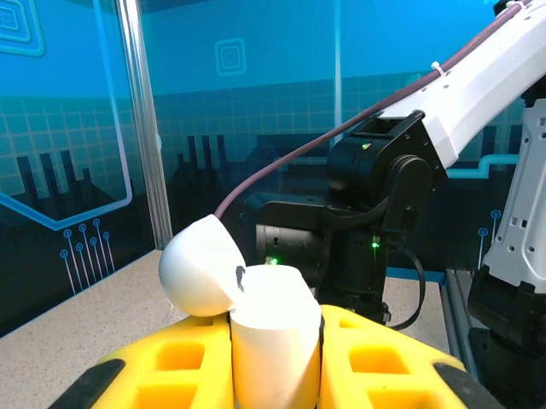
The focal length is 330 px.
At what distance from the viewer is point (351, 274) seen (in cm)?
25.3

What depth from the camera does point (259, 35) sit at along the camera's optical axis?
0.715 metres

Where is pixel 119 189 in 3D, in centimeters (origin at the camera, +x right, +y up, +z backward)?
(-38.1, 3.6, -82.3)

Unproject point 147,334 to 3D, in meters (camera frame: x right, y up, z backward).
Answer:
(-0.210, -0.217, -0.550)

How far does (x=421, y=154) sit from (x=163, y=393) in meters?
0.236

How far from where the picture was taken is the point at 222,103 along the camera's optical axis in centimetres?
79.2

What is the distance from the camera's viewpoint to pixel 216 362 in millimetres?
62

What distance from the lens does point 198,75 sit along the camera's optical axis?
79.4 cm

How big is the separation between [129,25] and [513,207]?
86.7 centimetres

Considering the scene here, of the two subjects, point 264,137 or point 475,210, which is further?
point 264,137

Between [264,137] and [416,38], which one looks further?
[264,137]

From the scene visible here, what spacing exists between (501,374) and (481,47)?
36.0 centimetres

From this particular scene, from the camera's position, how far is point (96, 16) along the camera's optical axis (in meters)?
0.740

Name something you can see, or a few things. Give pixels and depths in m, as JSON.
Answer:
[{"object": "white charging case", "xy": [273, 328], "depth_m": 0.067}]

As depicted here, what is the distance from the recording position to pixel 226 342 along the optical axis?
0.069m

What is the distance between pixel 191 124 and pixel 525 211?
28.06 inches

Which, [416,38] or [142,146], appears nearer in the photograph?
[416,38]

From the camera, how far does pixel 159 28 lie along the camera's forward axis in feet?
2.612
